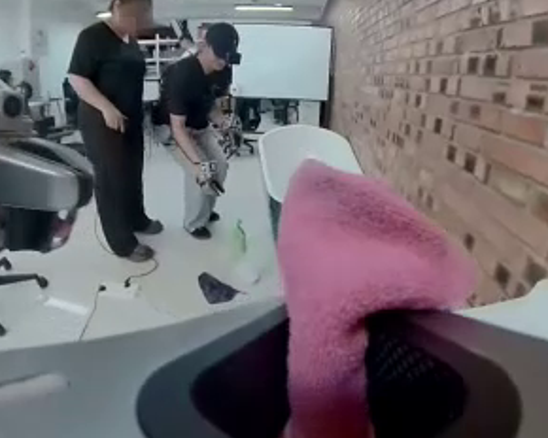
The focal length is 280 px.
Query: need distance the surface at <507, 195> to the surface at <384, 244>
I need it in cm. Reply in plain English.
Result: It comes to 57 cm.
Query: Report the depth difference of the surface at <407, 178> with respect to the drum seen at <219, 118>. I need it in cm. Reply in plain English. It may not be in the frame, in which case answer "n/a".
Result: n/a
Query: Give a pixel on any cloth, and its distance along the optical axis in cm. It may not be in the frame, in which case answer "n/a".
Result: <358, 289>, 8 cm
